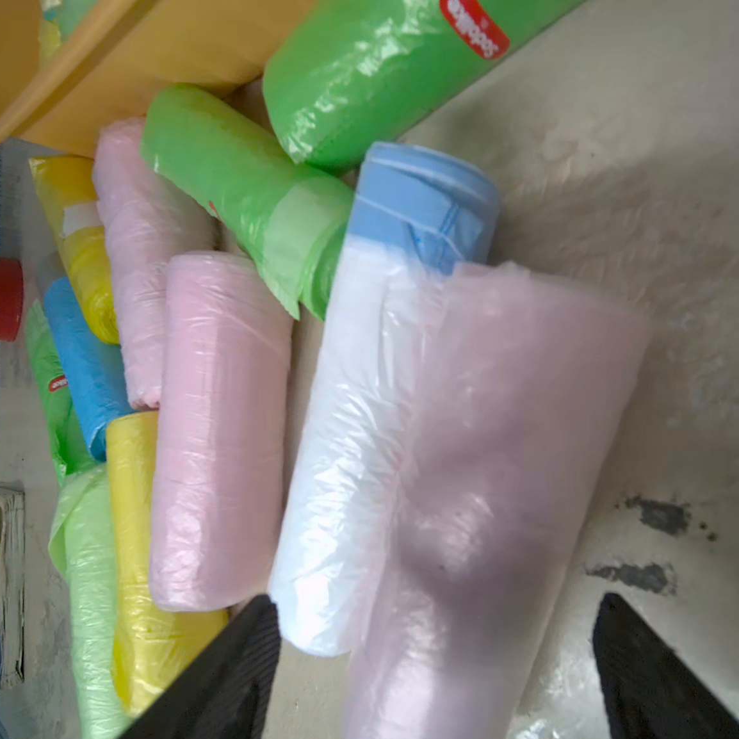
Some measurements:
Prompt: Is it untrue that the pink roll near (x=491, y=464) is not right of the white roll near (x=344, y=432)?
1: no 2: yes
Response: 2

Prompt: Which of the white roll near (x=344, y=432) or the pink roll near (x=491, y=464) would come nearer the other if slid leftward in the camera's view?
1: the pink roll 2: the white roll
Response: 1

